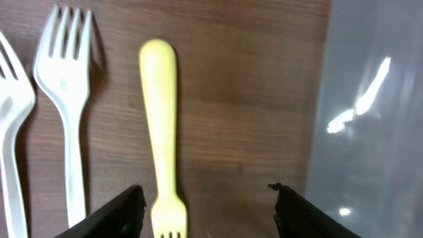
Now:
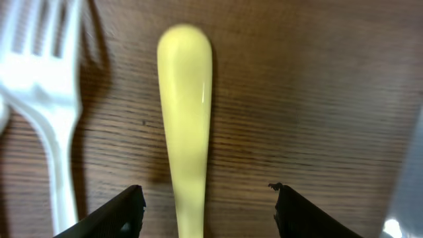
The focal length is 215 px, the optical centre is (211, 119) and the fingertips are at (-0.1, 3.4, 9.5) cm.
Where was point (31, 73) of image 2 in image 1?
[59, 71]
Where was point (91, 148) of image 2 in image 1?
[94, 125]
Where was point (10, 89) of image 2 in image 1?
[43, 82]
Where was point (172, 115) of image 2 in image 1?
[150, 109]
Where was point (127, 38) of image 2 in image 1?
[118, 48]
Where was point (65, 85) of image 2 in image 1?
[80, 80]
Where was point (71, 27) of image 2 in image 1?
[84, 40]
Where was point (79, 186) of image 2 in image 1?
[85, 154]
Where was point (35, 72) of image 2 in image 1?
[61, 70]
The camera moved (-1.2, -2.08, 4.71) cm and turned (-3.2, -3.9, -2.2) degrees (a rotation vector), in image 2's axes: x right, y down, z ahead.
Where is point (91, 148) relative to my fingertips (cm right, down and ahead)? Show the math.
In image 1: (94, 125)
Lens distortion: small
Without the rotation = (94, 125) rotated by (3.2, 3.9, 2.2) degrees = (112, 109)
Parallax in y = 109 − 148 = -39 px
Pixels from centre = 109 − 119 = -10 px
Depth = (focal length × move down − pixels from centre × move ahead) ÷ parallax = (215 × (-2.08) − (-10) × 4.71) ÷ (-39) = (-447.2 − (-47.1)) ÷ (-39) = -400.1 ÷ (-39) = 10.3 cm
Right of the camera = (x − centre x) × depth ÷ focal length = (91 − 211) × 10.3 ÷ 215 = -5.7 cm
Down from the camera = (y − centre y) × depth ÷ focal length = (148 − 119) × 10.3 ÷ 215 = 1.4 cm
From the fingertips = (right, down, depth) − fingertips = (-5.7, 1.4, 10.3) − (-0.1, 3.4, 9.5) = (-5.6, -2.0, 0.8) cm
Would closing now pinch that exact spot? no
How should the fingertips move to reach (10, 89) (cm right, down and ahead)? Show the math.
In image 1: (43, 82)
Lens distortion: small
Without the rotation = (43, 82) rotated by (3.2, 3.9, 2.2) degrees = (65, 66)
Parallax in x = 65 − 10 = 55 px
Pixels from centre = 65 − 211 = -146 px
Depth = (focal length × move right − pixels from centre × move ahead) ÷ parallax = (215 × (-1.2) − (-146) × 4.71) ÷ 55 = (-258 − (-687.66)) ÷ 55 = 429.66 ÷ 55 = 7.8 cm
Right of the camera = (x − centre x) × depth ÷ focal length = (10 − 211) × 7.8 ÷ 215 = -7.3 cm
Down from the camera = (y − centre y) × depth ÷ focal length = (89 − 119) × 7.8 ÷ 215 = -1.1 cm
From the fingertips = (right, down, depth) − fingertips = (-7.3, -1.1, 7.8) − (-0.1, 3.4, 9.5) = (-7.2, -4.5, -1.7) cm
Would closing now pinch that exact spot? no
